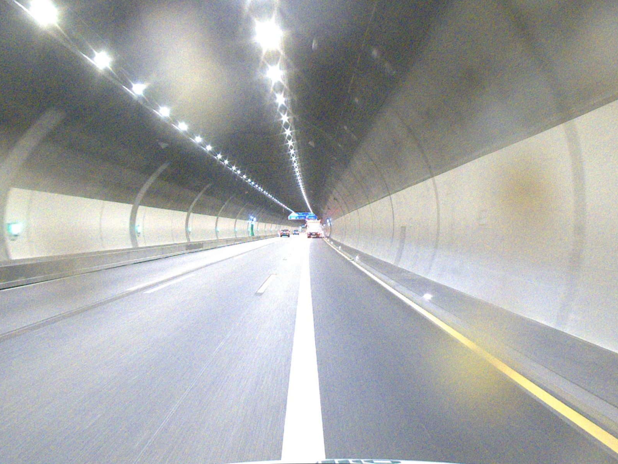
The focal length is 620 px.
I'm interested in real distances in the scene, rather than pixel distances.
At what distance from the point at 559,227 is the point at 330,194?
198 ft

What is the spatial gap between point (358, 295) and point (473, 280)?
2.69 meters

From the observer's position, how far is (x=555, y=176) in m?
10.1

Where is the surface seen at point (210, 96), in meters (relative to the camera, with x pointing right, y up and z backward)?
(-5.24, 6.84, -33.22)

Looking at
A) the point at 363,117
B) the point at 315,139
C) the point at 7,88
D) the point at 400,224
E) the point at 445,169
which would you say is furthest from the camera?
the point at 315,139

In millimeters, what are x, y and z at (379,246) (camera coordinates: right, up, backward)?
(3832, -740, -33810)

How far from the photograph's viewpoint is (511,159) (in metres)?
12.0

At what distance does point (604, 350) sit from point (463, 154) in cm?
821

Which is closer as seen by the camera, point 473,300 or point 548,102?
point 548,102

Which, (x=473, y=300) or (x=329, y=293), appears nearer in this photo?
(x=473, y=300)

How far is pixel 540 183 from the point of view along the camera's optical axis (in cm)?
1075

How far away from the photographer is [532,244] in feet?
36.2

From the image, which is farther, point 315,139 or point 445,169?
point 315,139

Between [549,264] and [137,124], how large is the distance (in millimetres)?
27451

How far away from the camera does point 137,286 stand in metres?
16.1

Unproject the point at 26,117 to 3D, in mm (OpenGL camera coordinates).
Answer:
(-10861, 4181, -24103)

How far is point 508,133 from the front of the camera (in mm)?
11751

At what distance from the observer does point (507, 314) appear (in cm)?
1081

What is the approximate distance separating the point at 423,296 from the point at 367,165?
17947mm

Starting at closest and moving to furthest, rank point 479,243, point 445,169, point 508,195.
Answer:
1. point 508,195
2. point 479,243
3. point 445,169

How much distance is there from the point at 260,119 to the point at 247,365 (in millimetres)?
33314

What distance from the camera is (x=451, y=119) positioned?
14873 millimetres

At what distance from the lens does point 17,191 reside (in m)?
27.2
